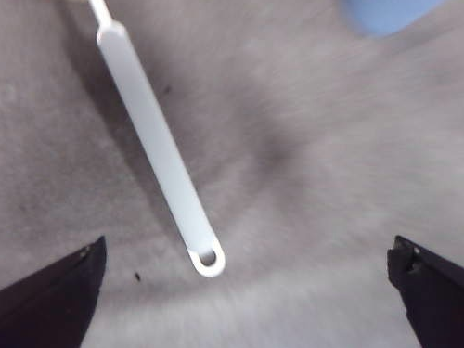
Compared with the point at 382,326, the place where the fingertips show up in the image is higher.
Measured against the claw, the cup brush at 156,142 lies left.
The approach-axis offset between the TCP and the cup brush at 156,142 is 0.133 m.
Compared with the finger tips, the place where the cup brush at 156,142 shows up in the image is higher.
